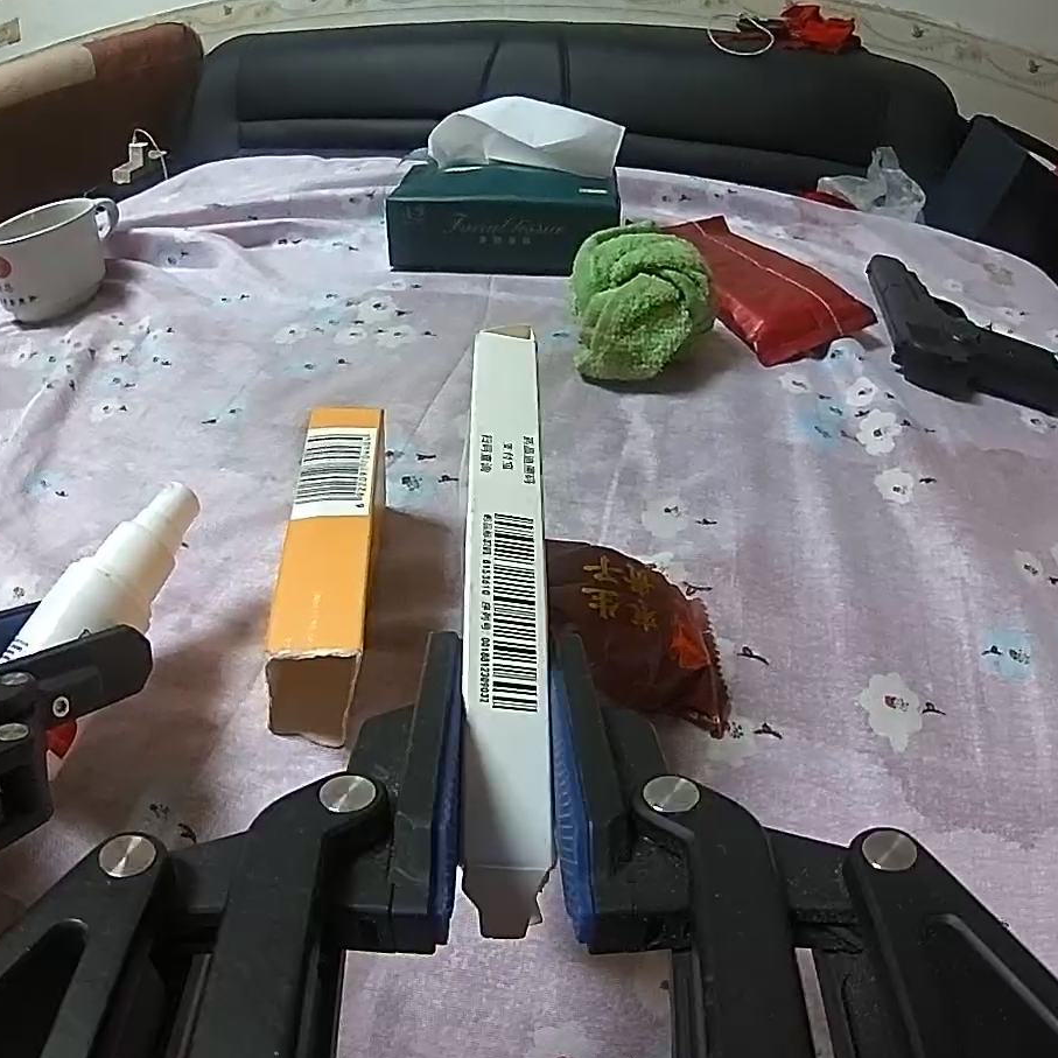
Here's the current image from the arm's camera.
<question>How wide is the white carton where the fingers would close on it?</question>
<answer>14 mm</answer>
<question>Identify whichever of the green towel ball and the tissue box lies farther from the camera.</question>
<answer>the tissue box</answer>
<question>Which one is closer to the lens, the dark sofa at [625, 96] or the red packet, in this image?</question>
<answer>the red packet</answer>
